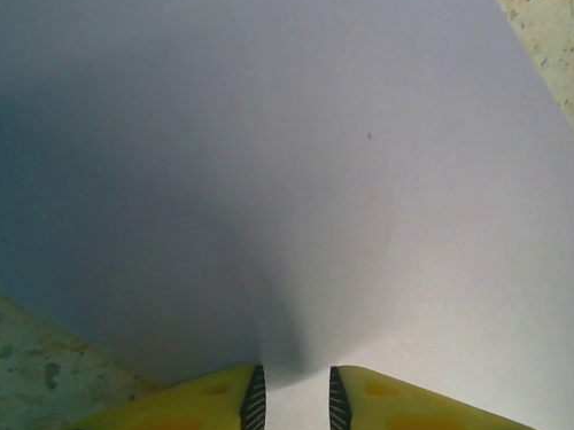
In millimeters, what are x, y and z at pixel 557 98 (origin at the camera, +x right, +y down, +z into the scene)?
(67, -29, 110)

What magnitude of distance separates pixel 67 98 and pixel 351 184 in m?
0.051

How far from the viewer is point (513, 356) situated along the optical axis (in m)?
0.134

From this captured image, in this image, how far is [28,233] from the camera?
64mm

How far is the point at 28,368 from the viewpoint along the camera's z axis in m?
0.071

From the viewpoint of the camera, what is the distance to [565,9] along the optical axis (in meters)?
0.102

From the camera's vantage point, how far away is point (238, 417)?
6.7 centimetres

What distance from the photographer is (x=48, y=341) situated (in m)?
0.071

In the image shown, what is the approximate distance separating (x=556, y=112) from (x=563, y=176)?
0.019 metres

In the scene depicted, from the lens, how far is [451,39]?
0.089 m

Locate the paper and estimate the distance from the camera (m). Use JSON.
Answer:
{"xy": [269, 155], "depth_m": 0.078}

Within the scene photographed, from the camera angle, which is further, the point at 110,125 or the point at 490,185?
the point at 490,185

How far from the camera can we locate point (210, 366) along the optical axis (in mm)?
85

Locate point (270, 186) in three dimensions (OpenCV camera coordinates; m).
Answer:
(-0.003, -0.005, 0.080)

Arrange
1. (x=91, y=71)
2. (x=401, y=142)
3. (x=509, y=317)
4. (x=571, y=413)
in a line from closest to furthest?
(x=91, y=71) < (x=401, y=142) < (x=509, y=317) < (x=571, y=413)

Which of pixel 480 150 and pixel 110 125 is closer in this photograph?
pixel 110 125

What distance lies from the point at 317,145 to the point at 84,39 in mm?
41
